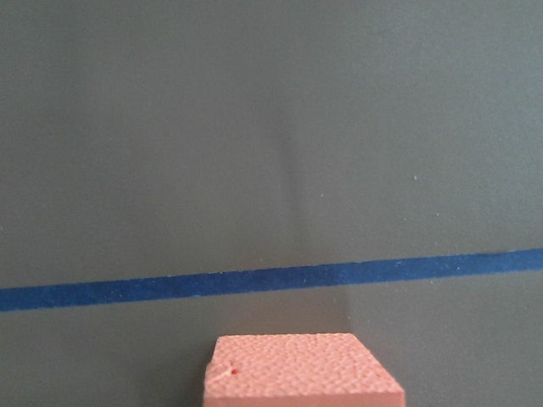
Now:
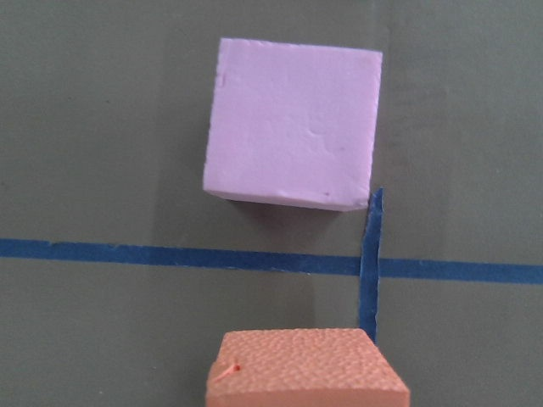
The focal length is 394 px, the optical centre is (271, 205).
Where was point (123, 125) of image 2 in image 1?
out of view
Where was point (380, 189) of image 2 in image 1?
out of view
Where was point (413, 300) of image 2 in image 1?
out of view
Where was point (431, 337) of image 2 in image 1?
out of view
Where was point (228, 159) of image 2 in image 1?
out of view
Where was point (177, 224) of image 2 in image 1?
out of view
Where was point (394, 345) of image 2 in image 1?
out of view
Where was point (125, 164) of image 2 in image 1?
out of view
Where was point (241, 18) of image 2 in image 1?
out of view
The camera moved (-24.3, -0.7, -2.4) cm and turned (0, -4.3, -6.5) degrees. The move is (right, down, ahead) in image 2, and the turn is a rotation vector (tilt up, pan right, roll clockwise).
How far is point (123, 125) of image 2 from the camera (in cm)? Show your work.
Match in image 1: out of view, so can't triangulate
Depth ≈ 21.0 cm
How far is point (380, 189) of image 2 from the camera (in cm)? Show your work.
Match in image 1: out of view, so can't triangulate
Depth ≈ 20.6 cm
